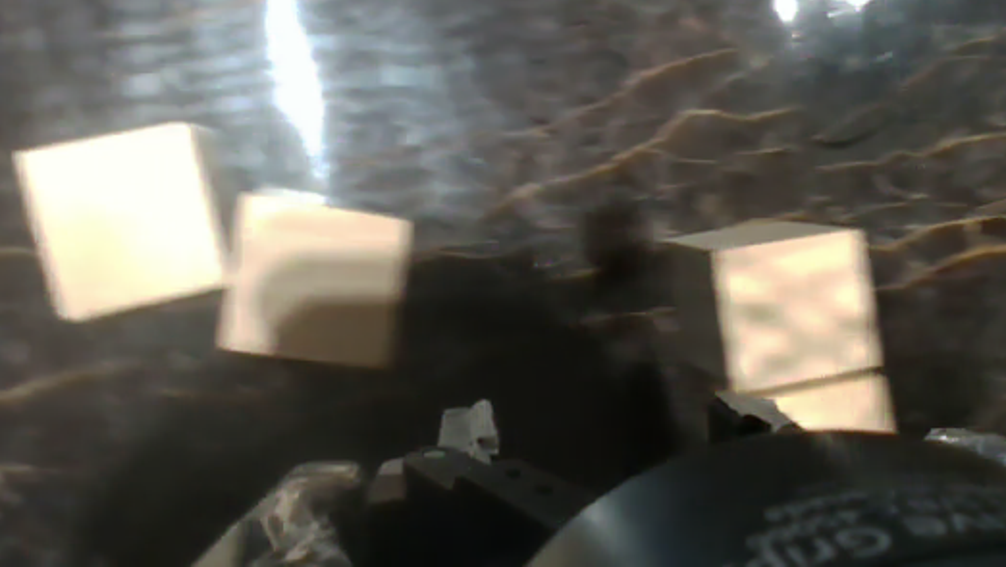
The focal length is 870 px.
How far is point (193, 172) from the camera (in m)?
0.259
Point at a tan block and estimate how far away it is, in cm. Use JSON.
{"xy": [773, 290], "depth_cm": 28.9}
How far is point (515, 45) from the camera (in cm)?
32.2
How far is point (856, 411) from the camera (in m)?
0.295
